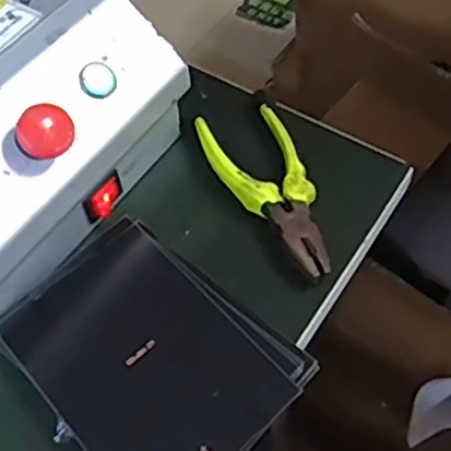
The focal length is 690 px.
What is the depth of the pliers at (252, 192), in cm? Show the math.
Edge pixels: (197, 116), (326, 275)
Actual span across the view ≈ 13.4 cm
Span in pixels = √((326 − 197)² + (275 − 116)²) = 205 px
Depth = focal length × actual span ÷ span in pixels = 690 × 13.4 ÷ 205 = 45.1 cm
